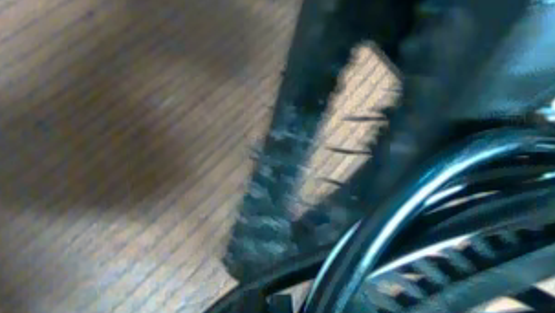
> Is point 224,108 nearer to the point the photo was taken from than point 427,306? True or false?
False
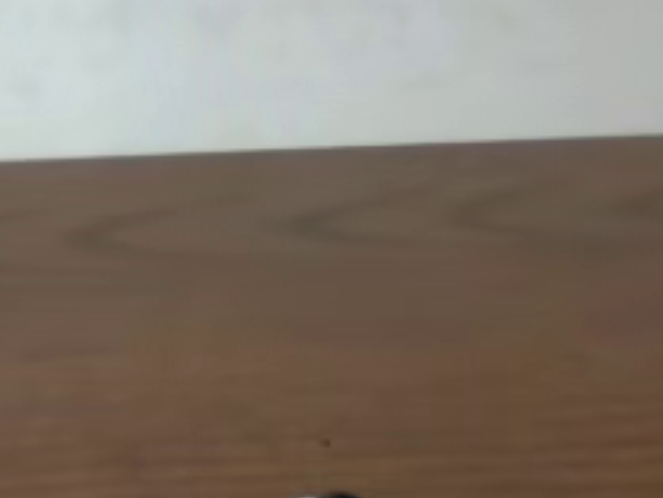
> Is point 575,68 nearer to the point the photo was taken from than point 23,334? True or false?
False
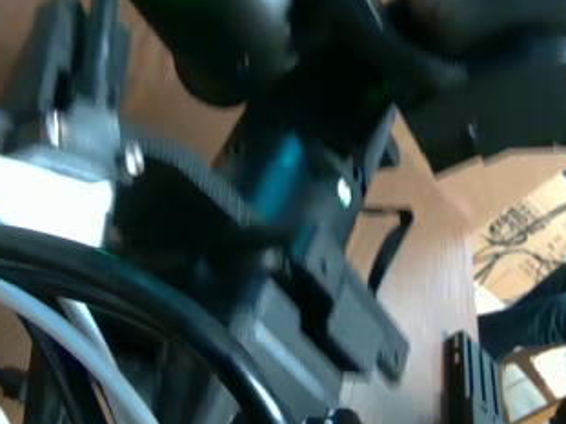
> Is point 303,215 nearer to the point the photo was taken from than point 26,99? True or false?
False
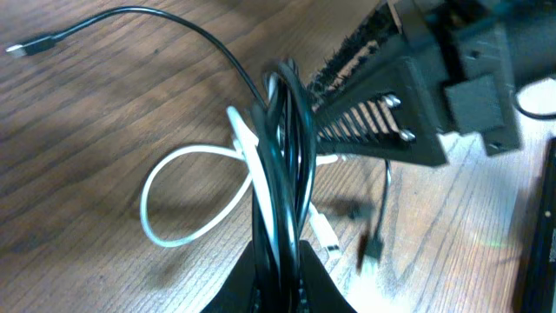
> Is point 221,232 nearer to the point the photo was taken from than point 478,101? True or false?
False
